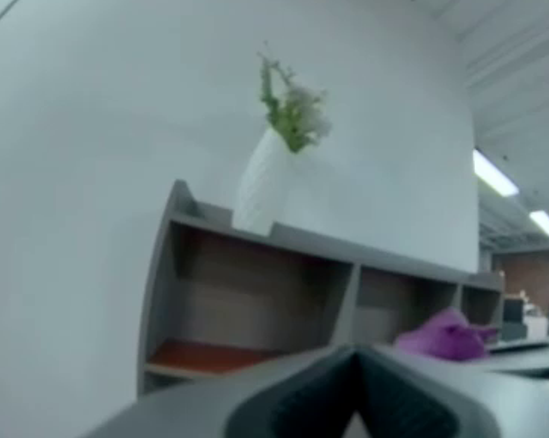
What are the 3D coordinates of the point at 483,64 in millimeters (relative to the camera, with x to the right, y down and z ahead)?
(1400, -1213, 1035)

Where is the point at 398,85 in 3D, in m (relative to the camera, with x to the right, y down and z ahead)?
(0.412, -0.502, 0.684)

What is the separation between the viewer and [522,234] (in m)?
3.05

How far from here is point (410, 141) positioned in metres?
0.64

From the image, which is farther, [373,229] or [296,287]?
[373,229]

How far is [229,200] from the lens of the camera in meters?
0.48

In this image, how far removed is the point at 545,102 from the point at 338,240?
7.522 feet

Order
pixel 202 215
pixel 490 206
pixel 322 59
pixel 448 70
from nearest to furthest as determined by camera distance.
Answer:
pixel 202 215 < pixel 322 59 < pixel 448 70 < pixel 490 206

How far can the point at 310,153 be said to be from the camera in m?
0.55

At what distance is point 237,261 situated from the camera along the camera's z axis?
1.521ft

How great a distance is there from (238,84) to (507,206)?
4339 mm

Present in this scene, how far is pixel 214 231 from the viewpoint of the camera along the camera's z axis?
13.31 inches

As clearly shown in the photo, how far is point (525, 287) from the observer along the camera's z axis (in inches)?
117.27

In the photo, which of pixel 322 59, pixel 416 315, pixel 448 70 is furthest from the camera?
pixel 448 70

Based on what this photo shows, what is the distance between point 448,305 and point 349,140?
1.671 ft

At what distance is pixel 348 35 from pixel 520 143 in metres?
2.35

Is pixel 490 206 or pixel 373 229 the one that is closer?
pixel 373 229

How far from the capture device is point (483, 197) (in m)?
2.58

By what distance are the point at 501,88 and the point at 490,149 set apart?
89.6 cm

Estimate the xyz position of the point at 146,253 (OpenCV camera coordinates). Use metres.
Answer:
(-0.244, 0.061, 0.433)

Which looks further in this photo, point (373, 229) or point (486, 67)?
point (486, 67)

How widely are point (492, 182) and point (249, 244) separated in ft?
8.18

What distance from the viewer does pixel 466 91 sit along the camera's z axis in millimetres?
850
